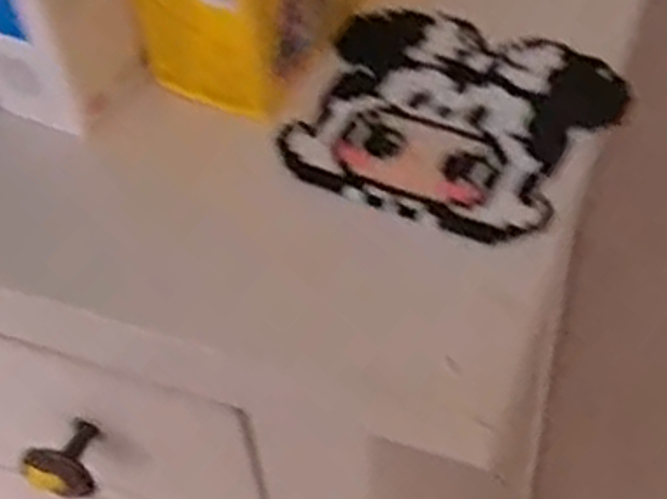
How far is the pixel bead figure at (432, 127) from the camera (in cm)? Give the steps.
Endpoints: (341, 33), (618, 125)
True span ≈ 9.2 cm
Apparent span = sqrt((618 - 341)^2 + (125 - 33)^2) = 292 px
Focal length ≈ 1040 px
Depth = focal length * true span / apparent span = 1040 * 9.2 / 292 = 32.8 cm
